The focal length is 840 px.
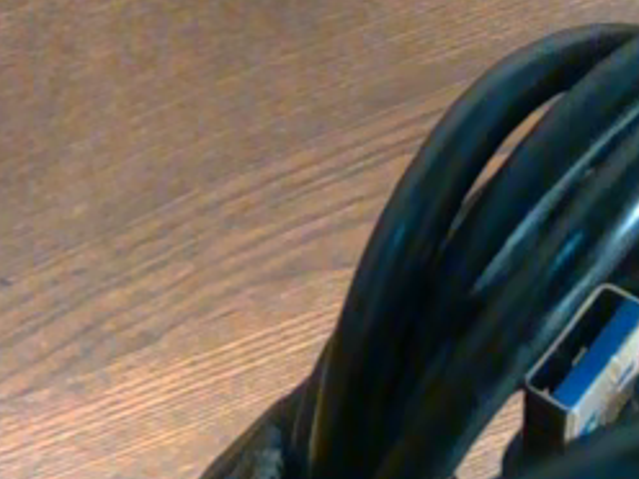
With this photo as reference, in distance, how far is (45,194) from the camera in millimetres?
274

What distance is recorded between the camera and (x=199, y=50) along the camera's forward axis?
0.277m

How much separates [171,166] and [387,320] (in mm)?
199

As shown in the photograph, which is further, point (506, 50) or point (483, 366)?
point (506, 50)

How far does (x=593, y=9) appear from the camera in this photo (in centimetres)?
28.6

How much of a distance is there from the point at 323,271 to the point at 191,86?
75mm

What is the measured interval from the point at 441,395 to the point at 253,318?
199mm

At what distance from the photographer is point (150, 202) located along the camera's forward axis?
0.276 m

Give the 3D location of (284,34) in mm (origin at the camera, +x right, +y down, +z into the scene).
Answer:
(-11, -69, 279)

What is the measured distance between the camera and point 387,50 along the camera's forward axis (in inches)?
11.07

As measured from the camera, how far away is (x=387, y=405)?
88 mm

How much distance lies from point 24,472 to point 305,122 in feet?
0.473

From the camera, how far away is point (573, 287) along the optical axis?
7.8 cm

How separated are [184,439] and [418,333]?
0.205m

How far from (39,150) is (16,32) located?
0.039 m

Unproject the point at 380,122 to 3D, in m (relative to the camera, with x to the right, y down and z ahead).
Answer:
(0.021, -0.040, 0.281)

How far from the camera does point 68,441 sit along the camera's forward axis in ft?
0.904

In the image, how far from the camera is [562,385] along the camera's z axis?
80 mm

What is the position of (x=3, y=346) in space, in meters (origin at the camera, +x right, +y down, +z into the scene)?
(-0.100, 0.034, 0.274)
